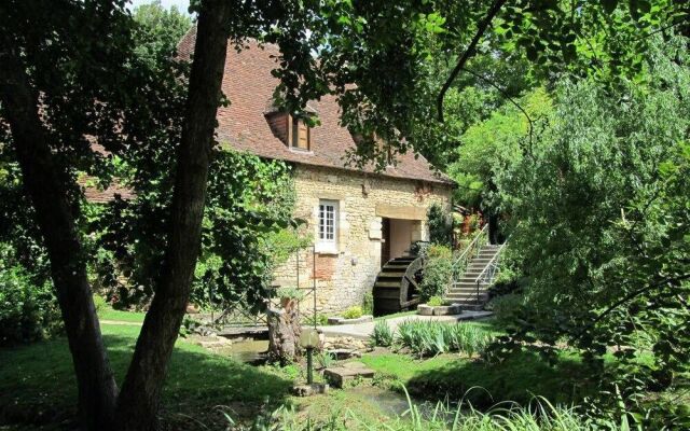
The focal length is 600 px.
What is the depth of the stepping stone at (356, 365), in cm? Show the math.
Edge pixels: (343, 364), (365, 364)
Physical size: about 34.4 cm
Size in the image = 365 - 343 = 22 px
Depth = focal length * physical size / size in the image = 600 * 34.4 / 22 = 938.2 cm
